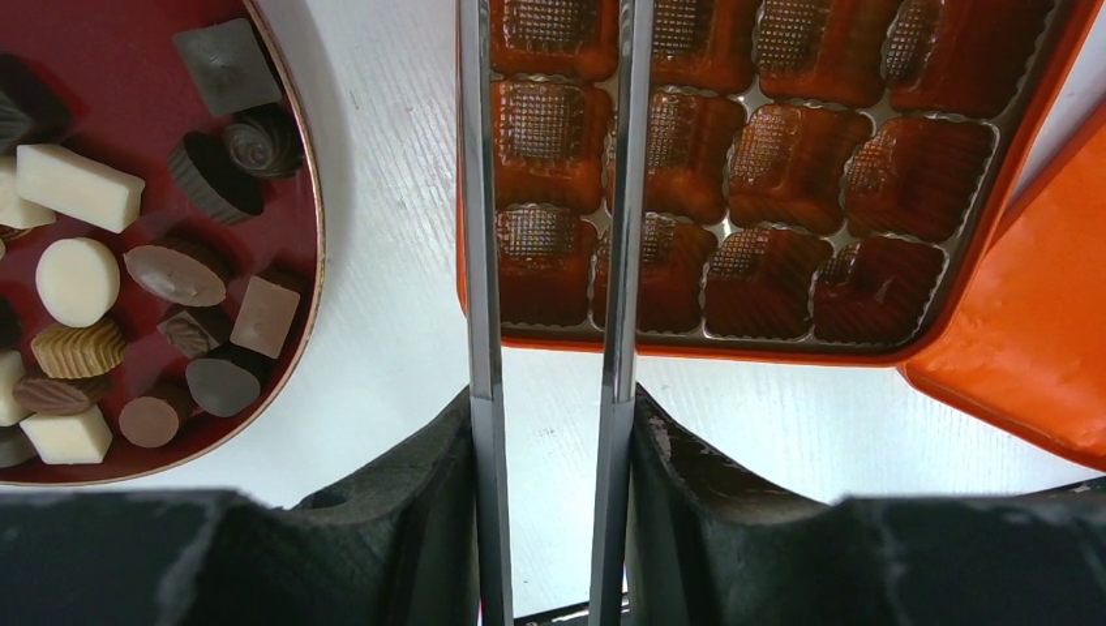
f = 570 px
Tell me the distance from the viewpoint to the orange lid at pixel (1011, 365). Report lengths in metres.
0.286 metres
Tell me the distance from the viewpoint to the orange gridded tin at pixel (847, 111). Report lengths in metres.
0.183 metres
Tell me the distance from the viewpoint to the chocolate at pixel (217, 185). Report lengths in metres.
0.206 metres
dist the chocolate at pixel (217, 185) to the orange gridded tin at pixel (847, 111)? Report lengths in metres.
0.222 metres
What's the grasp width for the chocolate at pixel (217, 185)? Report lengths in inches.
0.8 inches
